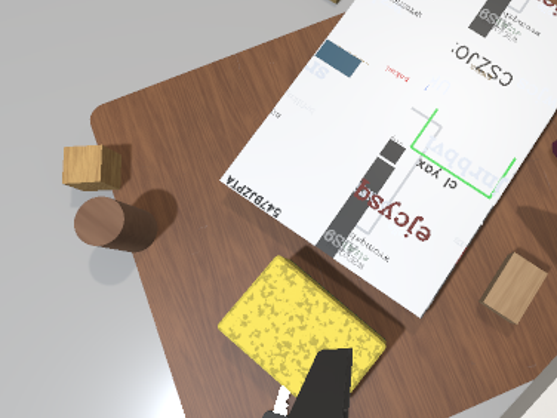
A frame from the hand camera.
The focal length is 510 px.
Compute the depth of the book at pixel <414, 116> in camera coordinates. 33.8 cm
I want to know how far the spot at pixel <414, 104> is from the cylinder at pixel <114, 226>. 20.7 cm
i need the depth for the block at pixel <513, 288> 30.9 cm
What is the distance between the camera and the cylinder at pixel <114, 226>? 34.5 cm
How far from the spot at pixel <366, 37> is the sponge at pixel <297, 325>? 20.2 cm
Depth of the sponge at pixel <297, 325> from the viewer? 32.0 cm
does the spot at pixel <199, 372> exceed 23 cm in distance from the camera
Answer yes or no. Yes
